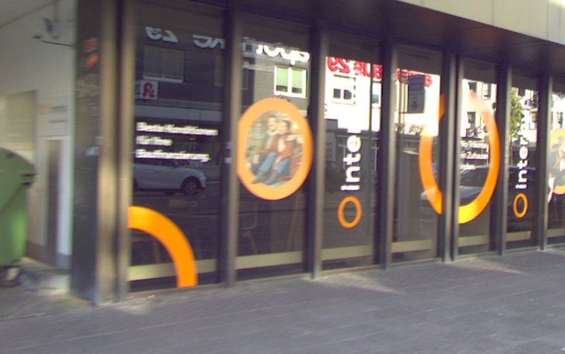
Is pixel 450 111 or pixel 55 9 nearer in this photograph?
pixel 55 9

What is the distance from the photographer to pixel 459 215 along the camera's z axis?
9.62 meters

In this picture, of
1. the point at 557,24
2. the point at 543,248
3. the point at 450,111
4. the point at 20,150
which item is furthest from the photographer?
the point at 543,248

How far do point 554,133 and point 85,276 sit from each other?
8408mm

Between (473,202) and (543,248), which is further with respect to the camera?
(543,248)

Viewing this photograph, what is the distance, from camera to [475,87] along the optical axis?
32.5ft

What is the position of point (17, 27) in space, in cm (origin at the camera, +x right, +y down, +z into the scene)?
(-327, -178, 830)

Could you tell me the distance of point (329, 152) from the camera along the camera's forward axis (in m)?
9.55

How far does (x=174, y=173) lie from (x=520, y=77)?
710 centimetres

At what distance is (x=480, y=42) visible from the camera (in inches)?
355

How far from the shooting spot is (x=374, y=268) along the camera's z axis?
28.0ft

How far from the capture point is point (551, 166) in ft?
36.4

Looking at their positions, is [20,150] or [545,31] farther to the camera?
[545,31]

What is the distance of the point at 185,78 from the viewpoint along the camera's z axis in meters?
11.4

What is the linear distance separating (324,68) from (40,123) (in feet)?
10.9

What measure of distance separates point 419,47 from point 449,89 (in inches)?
28.4

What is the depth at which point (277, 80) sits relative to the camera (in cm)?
1065

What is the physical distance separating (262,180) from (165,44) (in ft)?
8.64

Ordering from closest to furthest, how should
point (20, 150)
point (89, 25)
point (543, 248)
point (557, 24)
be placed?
point (89, 25)
point (20, 150)
point (557, 24)
point (543, 248)

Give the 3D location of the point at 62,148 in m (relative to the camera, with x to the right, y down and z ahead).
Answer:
(-2.32, -0.29, 7.08)

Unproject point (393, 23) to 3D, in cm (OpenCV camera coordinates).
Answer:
(141, -187, 834)

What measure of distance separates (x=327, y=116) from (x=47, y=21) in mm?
3261

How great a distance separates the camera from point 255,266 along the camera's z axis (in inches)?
337
